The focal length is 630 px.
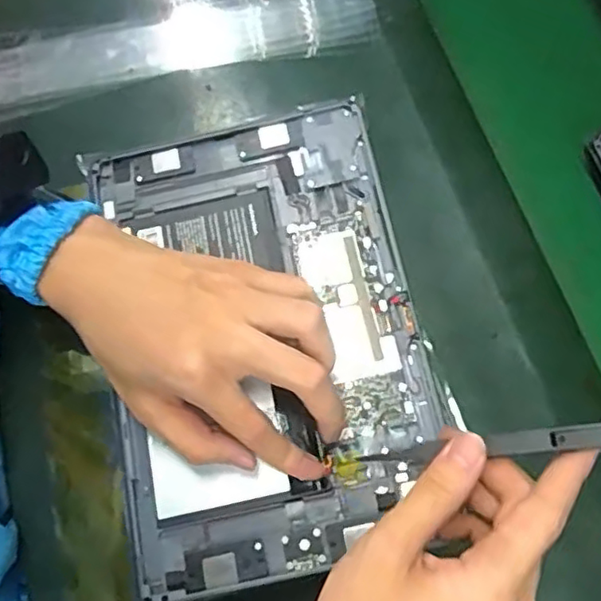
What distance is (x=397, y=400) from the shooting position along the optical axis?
32.7cm

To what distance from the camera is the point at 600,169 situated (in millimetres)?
440

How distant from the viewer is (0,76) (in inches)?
20.43

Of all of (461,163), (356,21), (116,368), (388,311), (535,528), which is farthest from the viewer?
(356,21)

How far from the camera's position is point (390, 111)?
0.49m

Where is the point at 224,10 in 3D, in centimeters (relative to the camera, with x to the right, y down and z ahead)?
(-6.3, -24.1, 52.9)

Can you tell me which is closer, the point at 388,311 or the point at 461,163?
the point at 388,311

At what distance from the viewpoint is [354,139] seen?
375 millimetres

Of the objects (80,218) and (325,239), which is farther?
(325,239)

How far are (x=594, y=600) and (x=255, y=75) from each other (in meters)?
0.44

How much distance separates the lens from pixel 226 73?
0.51 meters

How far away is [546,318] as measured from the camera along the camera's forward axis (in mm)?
419

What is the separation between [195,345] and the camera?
270 millimetres

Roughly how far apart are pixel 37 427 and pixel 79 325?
0.18m

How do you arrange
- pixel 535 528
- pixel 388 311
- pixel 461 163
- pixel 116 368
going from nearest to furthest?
pixel 535 528 → pixel 116 368 → pixel 388 311 → pixel 461 163

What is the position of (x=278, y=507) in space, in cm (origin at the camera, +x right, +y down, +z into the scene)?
(-1.1, 10.6, 31.8)

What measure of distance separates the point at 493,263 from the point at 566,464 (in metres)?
0.21

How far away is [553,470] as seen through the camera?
25.0cm

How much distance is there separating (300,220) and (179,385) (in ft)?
0.43

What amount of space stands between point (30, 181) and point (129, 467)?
153 mm

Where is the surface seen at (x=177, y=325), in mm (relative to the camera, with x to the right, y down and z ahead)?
(-54, 11, 275)

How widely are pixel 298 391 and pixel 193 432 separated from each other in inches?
2.50
